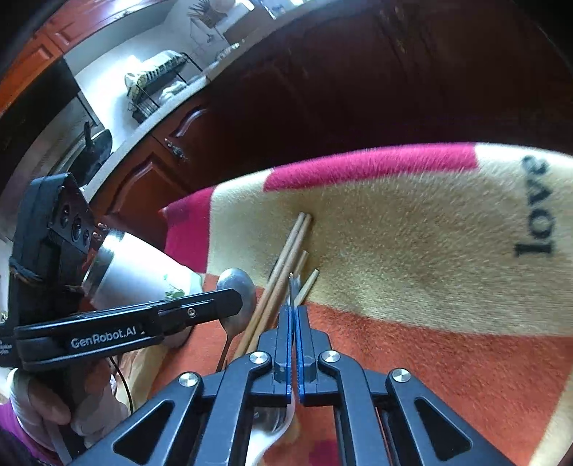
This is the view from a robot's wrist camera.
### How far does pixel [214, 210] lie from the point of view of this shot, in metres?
0.248

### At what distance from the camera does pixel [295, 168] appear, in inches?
6.8

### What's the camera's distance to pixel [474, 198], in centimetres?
8.2

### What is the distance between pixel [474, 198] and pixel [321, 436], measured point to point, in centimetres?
15.5

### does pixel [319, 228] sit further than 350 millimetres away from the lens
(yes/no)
No

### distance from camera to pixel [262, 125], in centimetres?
97.4

